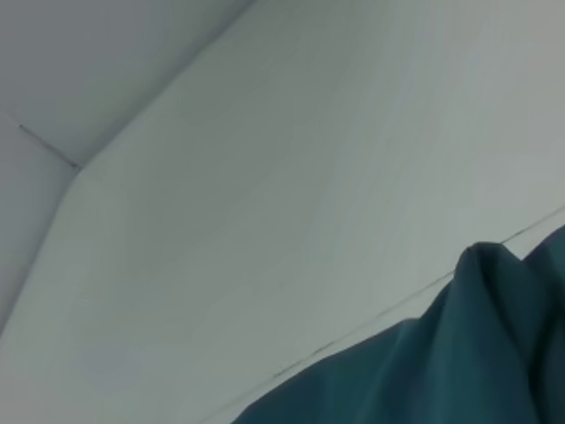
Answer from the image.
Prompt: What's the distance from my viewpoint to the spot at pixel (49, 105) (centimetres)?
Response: 125.0 cm

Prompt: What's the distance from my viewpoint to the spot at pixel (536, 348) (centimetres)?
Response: 38.2 cm

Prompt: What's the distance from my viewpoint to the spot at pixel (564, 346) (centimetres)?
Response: 37.6 cm

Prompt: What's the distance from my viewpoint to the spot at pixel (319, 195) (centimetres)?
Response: 67.1 cm

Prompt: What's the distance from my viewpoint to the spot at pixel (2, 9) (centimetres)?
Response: 115.4 cm

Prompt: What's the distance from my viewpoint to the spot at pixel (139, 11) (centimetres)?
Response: 113.3 cm

